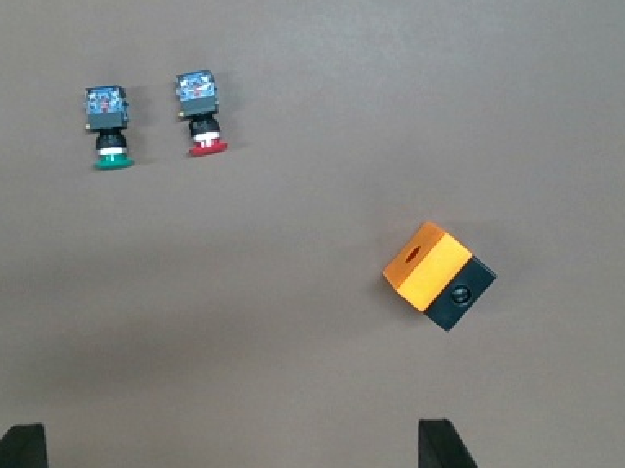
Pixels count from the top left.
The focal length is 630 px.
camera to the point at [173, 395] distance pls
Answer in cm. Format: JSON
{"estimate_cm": 67.8}
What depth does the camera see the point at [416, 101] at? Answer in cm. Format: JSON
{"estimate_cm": 63.9}
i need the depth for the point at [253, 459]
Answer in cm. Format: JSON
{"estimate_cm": 69.8}
